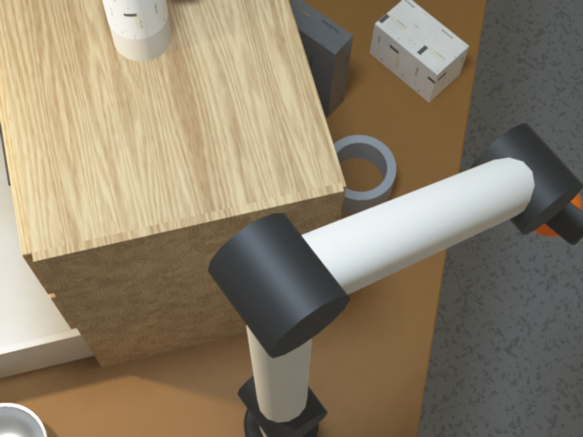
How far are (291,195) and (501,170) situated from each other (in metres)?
0.20

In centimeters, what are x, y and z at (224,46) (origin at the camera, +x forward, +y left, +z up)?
(98.3, 7.0, 17.8)

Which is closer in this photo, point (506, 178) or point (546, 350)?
point (506, 178)

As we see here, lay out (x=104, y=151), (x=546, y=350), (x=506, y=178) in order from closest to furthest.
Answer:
1. (x=506, y=178)
2. (x=104, y=151)
3. (x=546, y=350)

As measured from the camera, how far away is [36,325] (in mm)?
1257

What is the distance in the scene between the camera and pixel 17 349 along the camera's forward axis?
3.769ft

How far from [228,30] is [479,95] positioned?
5.352 feet

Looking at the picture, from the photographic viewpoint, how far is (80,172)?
0.92 meters

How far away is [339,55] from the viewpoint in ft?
4.15

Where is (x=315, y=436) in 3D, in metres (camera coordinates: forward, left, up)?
(1.187, -0.030, -0.272)

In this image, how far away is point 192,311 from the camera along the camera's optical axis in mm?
1134

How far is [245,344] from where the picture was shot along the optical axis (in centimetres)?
126.5

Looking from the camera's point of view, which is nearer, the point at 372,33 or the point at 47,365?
the point at 47,365

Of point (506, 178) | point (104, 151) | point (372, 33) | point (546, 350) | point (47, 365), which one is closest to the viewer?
point (506, 178)

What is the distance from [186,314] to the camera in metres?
1.14

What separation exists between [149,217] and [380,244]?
0.27 m

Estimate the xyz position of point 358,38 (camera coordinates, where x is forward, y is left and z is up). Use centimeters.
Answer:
(145.8, -10.3, 27.5)

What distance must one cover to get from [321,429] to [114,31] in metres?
0.58

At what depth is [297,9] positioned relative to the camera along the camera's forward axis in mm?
1272

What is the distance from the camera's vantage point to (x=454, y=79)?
1431 mm

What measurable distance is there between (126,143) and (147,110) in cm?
4.1

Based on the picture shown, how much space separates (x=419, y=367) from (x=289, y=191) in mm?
439
